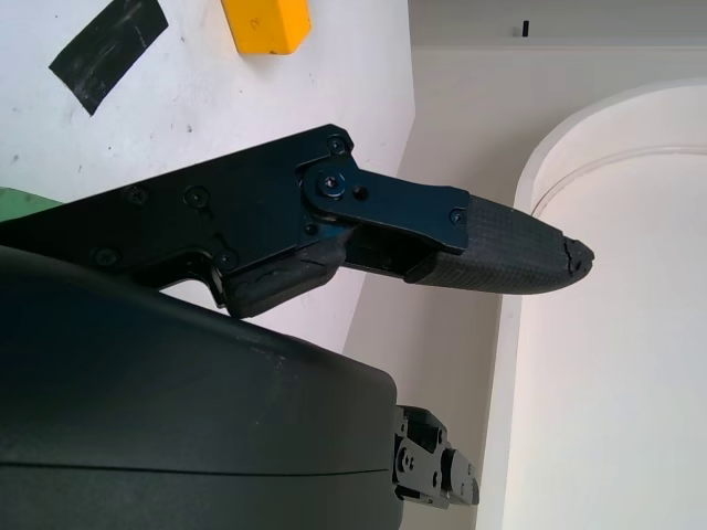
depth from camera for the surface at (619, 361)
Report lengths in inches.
23.1 in
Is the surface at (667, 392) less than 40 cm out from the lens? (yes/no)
no
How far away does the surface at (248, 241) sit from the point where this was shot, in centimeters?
7.7 cm
